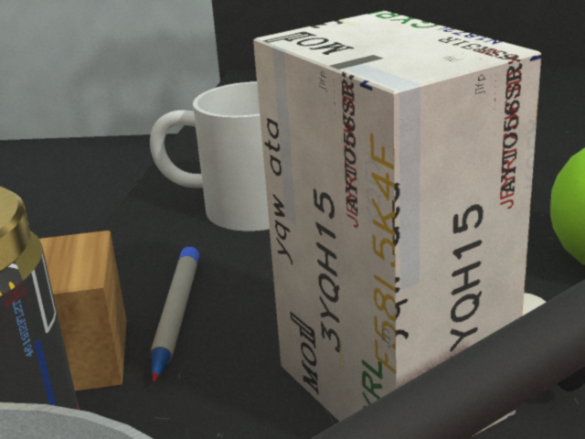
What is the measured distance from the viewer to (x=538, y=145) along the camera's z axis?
2.134 ft

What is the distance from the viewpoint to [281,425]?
1.244 feet

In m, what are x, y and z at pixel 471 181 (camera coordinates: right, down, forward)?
(0.065, -0.014, 0.306)

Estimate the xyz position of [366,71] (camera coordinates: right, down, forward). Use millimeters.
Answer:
(26, -52, 292)

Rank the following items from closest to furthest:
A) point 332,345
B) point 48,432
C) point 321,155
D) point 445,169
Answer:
point 48,432 < point 445,169 < point 321,155 < point 332,345

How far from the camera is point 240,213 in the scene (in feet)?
1.798

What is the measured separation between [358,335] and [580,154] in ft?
0.661

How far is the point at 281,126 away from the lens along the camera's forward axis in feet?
1.131

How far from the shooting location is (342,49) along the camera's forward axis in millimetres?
319

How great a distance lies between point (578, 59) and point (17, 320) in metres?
0.670

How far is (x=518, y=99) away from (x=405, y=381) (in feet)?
0.381

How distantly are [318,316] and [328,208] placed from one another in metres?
0.059

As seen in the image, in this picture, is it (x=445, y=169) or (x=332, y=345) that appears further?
(x=332, y=345)

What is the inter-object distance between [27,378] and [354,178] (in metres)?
0.141

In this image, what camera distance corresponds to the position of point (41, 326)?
312 mm

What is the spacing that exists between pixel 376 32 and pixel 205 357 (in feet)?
0.623

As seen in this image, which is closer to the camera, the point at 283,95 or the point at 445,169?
the point at 445,169

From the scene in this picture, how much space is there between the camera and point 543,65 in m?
0.826

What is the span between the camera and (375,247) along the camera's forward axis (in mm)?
308

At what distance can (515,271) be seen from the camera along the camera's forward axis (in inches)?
13.32

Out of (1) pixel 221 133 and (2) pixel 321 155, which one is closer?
(2) pixel 321 155

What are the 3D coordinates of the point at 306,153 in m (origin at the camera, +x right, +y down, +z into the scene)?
(0.006, -0.026, 0.333)

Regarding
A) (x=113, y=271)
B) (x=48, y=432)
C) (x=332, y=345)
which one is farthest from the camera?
(x=113, y=271)
